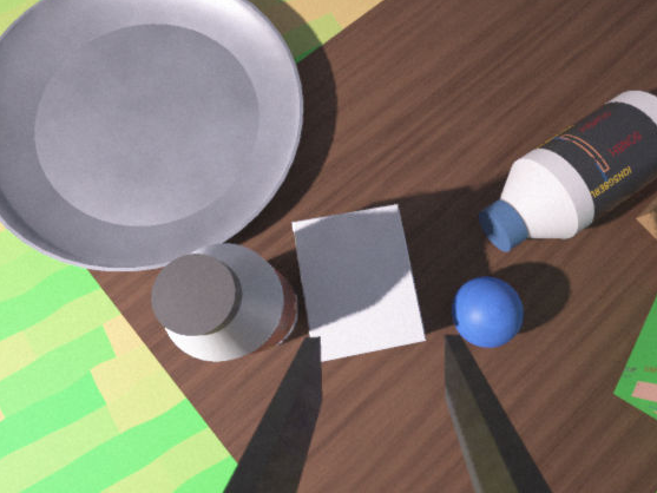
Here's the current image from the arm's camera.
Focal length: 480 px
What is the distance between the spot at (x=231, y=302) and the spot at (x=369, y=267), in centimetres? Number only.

11

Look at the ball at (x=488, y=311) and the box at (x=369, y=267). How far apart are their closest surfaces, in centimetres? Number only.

2

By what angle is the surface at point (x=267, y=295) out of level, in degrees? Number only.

64

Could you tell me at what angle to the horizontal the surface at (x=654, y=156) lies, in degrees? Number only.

33

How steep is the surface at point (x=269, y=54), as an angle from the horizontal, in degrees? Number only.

29

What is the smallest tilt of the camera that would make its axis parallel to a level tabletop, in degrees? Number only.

80

